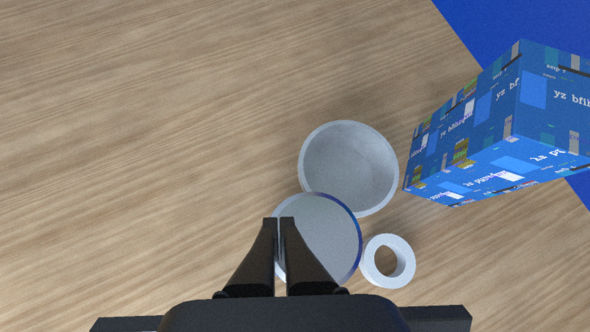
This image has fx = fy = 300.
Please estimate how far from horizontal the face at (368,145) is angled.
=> 75 degrees
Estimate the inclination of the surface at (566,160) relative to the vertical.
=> 0 degrees
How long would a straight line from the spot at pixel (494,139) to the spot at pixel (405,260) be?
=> 14.6 centimeters
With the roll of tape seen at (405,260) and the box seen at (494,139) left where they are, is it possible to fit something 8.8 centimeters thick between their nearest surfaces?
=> no
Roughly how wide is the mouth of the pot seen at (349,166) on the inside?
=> 9.2 centimeters
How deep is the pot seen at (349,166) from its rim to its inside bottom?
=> 3.7 centimeters
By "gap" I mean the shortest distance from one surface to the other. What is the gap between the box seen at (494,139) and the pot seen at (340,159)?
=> 2.2 centimeters
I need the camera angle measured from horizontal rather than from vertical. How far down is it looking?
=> 71 degrees
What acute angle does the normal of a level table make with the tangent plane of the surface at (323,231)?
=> 90 degrees
